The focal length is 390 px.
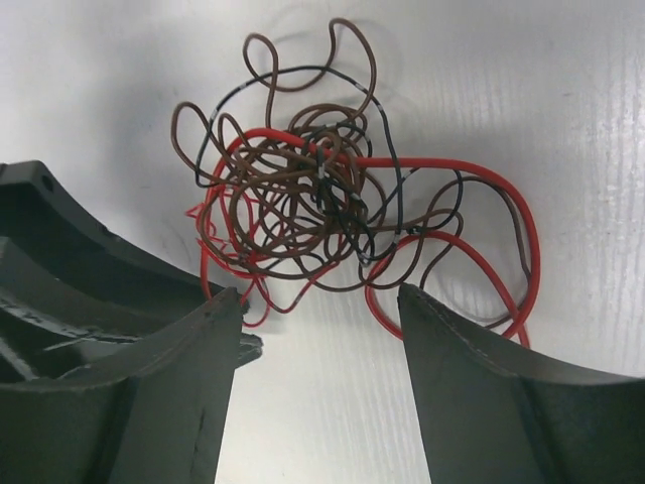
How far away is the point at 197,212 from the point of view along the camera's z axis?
21.8cm

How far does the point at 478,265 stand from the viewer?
0.155 m

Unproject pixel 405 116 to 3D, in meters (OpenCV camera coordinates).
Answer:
(0.031, -0.050, 0.150)

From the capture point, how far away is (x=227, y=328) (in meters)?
0.125

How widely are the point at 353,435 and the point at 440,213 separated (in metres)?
0.136

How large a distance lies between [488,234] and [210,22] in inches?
6.00

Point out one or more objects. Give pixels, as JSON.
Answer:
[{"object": "cables", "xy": [323, 201]}]

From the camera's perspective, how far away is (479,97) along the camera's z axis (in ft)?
0.448

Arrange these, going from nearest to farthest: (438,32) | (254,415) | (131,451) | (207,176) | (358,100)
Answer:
(131,451), (438,32), (358,100), (207,176), (254,415)

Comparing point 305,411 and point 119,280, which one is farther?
point 305,411

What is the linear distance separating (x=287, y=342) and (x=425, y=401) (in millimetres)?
116

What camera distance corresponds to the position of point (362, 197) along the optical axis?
16.8cm

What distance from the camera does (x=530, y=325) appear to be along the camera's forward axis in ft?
0.502

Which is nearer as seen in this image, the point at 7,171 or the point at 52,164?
the point at 7,171

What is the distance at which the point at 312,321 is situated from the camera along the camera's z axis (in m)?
0.204

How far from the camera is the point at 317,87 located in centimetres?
16.3

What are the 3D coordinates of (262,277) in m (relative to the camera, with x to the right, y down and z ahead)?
(-0.033, 0.016, 0.210)

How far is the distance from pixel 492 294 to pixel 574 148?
0.061 m
